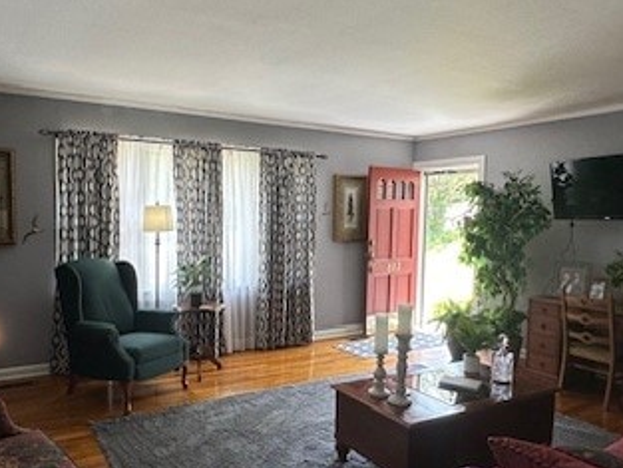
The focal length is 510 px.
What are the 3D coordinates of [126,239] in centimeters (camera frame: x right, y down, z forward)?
(-171, 6, 446)

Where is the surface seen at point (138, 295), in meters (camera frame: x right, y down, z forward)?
(-1.54, 0.54, 4.30)

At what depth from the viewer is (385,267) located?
5941mm

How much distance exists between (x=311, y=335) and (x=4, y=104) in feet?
12.0

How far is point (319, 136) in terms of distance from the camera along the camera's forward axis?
557cm

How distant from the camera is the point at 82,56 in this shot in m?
3.12

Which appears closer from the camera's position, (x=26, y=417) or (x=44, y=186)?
(x=26, y=417)

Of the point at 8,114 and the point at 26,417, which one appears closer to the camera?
the point at 26,417

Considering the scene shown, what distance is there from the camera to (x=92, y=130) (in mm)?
4230

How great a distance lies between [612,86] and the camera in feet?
12.8

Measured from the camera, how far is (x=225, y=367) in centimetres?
459

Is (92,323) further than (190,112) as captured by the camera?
No

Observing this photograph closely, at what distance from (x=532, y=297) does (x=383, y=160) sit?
2294 millimetres

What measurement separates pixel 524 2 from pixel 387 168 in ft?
11.6

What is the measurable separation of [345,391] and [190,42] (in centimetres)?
216

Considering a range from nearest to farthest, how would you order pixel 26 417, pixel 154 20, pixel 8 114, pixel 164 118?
pixel 154 20, pixel 26 417, pixel 8 114, pixel 164 118

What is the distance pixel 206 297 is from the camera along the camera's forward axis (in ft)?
15.6

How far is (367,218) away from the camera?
5.92 m

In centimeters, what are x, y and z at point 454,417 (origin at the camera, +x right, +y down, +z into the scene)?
(70, 92, 259)

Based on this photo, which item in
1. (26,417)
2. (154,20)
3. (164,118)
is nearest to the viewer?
(154,20)

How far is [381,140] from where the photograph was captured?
6.06 m

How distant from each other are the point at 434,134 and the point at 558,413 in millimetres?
3327

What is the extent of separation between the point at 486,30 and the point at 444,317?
5.46ft
